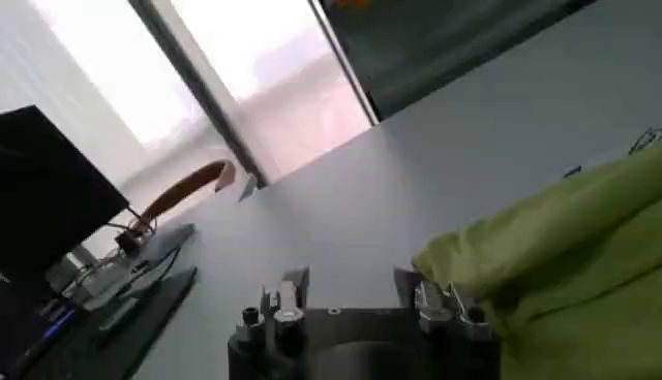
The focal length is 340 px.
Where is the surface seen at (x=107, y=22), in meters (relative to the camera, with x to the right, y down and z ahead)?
(-1.055, -0.808, 1.586)

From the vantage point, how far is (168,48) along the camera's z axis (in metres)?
1.624

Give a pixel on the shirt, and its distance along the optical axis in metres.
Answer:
(559, 258), 0.199 metres

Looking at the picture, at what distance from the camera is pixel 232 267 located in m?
0.446

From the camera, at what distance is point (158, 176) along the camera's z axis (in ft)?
6.249

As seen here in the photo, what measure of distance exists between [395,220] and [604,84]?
0.831ft

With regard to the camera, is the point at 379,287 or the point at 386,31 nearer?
the point at 379,287

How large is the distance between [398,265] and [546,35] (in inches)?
20.81

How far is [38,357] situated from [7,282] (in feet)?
0.422

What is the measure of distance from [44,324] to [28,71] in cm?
175.4

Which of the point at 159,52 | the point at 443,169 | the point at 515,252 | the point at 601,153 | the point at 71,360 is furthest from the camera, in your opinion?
the point at 159,52

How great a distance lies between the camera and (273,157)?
185.2cm

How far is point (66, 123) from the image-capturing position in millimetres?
1769

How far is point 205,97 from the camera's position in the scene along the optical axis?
1718mm

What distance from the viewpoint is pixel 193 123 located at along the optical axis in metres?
1.790

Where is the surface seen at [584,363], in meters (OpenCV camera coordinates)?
(0.113, 0.076, 0.151)

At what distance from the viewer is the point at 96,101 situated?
173.2 centimetres

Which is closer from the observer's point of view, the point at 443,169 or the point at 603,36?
the point at 443,169
